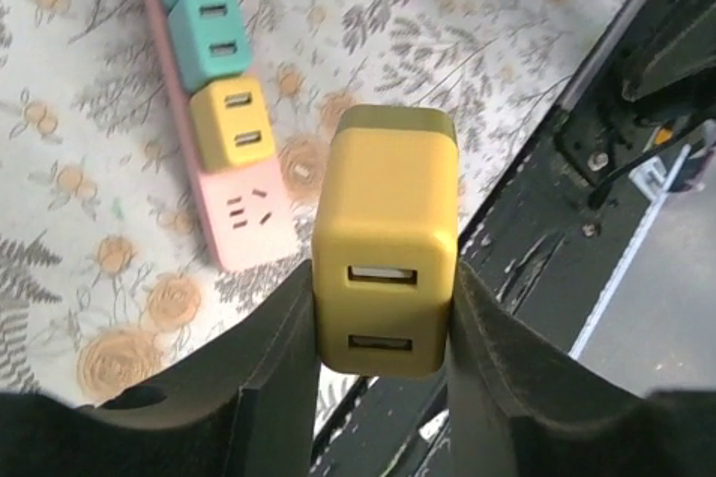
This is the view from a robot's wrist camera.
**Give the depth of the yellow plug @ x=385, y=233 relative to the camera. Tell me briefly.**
Estimated at 11.0 centimetres.

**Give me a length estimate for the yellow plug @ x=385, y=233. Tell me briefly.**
5.4 centimetres end to end.

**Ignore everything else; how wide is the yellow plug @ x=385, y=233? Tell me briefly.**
Close to 2.5 centimetres.

